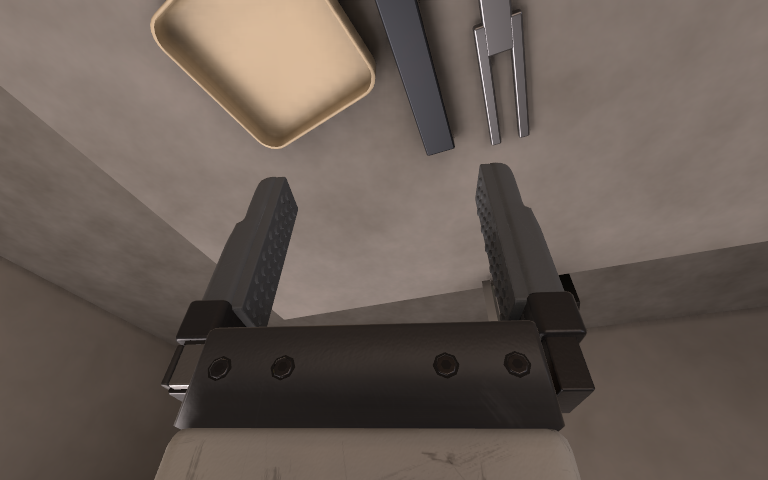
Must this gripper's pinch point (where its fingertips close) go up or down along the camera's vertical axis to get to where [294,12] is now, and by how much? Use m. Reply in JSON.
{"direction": "up", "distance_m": 0.152}

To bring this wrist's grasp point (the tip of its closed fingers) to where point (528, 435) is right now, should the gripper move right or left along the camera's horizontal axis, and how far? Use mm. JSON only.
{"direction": "right", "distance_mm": 24}

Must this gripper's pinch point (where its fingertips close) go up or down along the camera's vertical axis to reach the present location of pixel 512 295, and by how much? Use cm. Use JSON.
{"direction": "down", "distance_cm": 3.4}

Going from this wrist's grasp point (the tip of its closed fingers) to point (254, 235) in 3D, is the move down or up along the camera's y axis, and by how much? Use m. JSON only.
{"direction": "down", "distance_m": 0.018}

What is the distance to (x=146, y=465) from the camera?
7.520 feet

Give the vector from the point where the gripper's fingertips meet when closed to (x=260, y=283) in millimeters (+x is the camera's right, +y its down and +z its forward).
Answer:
(-36, 32, -28)

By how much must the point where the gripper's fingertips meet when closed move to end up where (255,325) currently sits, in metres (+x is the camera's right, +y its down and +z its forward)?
(-0.036, 0.044, -0.032)

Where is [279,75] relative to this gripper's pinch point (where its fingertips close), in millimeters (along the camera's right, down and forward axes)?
(-90, -122, 168)

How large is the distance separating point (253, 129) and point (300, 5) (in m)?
0.113

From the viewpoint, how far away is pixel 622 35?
0.268m

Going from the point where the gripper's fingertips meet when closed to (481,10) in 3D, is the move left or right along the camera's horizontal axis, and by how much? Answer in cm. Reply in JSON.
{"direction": "right", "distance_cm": 7.2}

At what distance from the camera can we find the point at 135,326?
241.2cm

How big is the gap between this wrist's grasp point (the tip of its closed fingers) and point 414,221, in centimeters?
30.7

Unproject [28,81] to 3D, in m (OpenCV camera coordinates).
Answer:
(-0.321, -0.143, 0.310)

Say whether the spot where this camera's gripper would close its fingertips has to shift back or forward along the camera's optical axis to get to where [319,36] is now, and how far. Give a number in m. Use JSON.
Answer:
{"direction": "forward", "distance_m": 0.143}

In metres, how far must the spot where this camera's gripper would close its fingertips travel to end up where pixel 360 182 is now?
0.264

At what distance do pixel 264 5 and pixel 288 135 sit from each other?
0.346 ft

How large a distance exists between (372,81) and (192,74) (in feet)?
0.479

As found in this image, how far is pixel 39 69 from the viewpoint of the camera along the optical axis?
0.302 meters

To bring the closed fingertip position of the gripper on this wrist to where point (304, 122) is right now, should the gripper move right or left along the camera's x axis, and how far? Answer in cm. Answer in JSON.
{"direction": "left", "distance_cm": 7.5}
